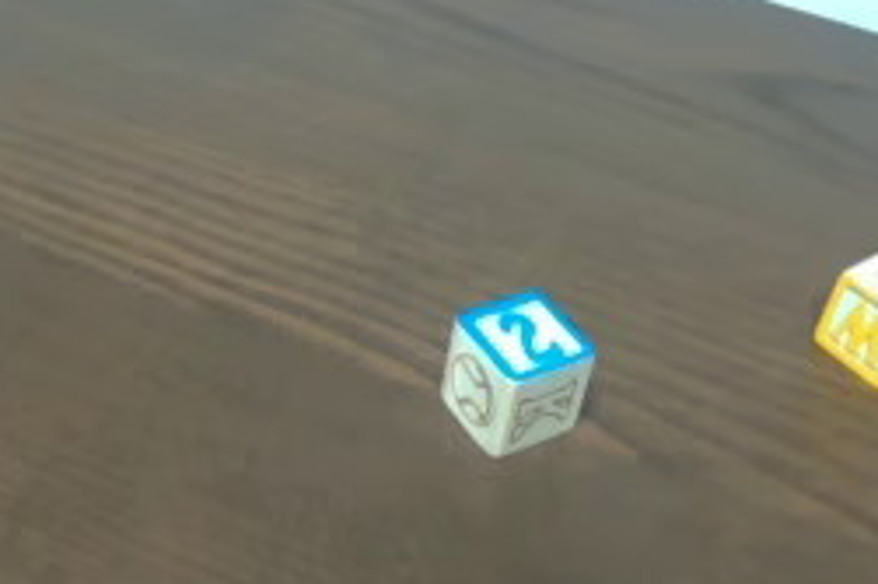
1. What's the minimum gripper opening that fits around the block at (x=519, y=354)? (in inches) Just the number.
1.7
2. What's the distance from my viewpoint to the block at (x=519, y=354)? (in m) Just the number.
0.304
